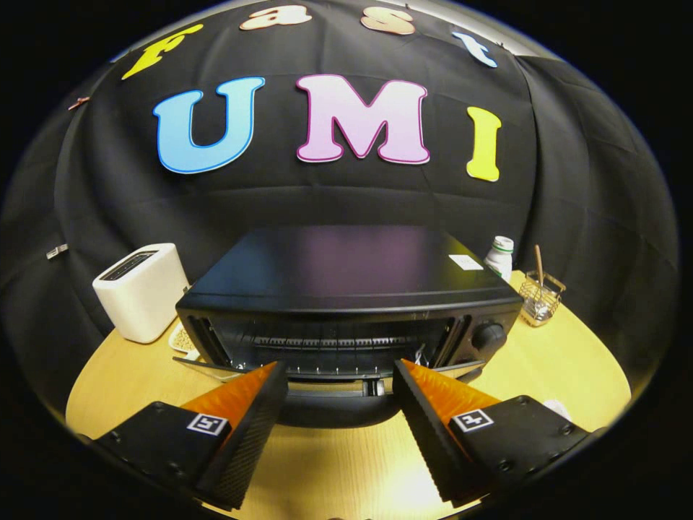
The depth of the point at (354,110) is 511mm.
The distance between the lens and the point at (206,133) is 456mm.
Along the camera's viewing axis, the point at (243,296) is 187mm out.
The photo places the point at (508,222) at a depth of 776mm.
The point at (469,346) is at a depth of 222mm.
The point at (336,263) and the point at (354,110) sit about 535mm from each other.
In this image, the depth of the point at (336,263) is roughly 248mm.
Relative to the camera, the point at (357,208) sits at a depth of 640mm.
